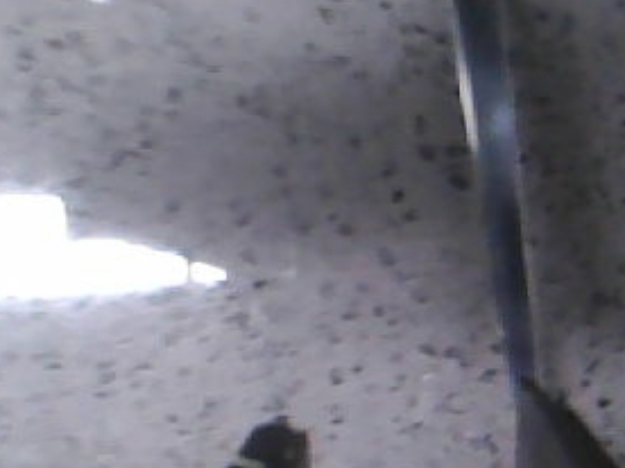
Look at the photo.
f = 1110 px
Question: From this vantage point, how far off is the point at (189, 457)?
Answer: 18.5 cm.

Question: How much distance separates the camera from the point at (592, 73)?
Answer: 16.9 cm.

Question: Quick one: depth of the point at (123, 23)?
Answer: 16.9 cm.

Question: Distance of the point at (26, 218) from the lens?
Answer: 17.6 cm.

